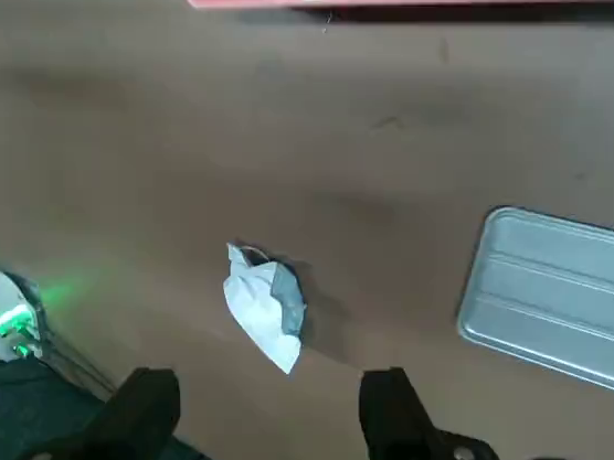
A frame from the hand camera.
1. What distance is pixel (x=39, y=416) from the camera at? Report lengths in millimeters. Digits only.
901
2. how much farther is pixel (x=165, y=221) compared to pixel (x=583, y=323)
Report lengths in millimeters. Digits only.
232
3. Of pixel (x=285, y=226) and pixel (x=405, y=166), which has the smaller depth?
pixel (x=405, y=166)
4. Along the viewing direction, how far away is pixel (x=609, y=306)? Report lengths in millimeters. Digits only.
371
